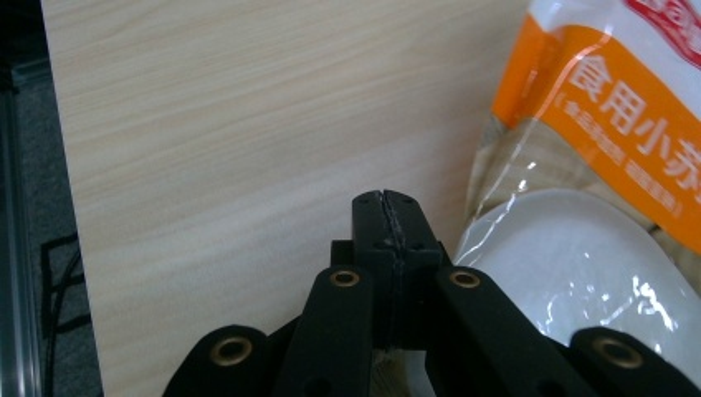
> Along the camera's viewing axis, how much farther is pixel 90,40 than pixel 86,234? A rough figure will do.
3 cm
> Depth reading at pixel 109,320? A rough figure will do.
13 cm
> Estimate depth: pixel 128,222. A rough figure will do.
14 cm
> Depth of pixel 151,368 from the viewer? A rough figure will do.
12 cm
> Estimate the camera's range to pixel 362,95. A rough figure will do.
16 cm
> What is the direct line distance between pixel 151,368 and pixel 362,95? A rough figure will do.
14 cm
